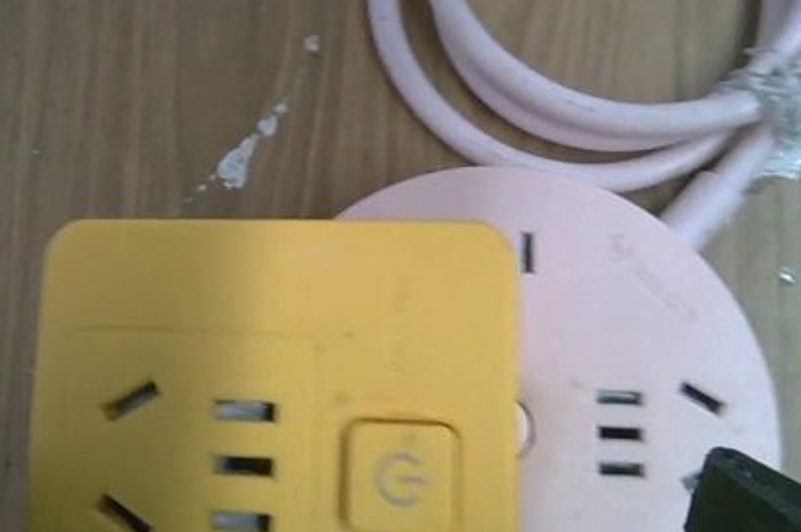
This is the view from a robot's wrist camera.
Input: Would swinging the camera right bring the round pink socket at pixel (642, 399) closer to the middle of the image?
[1] no [2] yes
Output: 2
Input: If you average the pixel positions of the round pink socket at pixel (642, 399) and the yellow plug at pixel (271, 463), is the result to the left or right of the yellow plug at pixel (271, 463)?
[1] right [2] left
Output: 1
Input: A laser rangefinder at the camera fires one pulse that strikes both the yellow plug at pixel (271, 463) and the round pink socket at pixel (642, 399). Does the reflection off the yellow plug at pixel (271, 463) come back earlier?
[1] yes [2] no
Output: 1
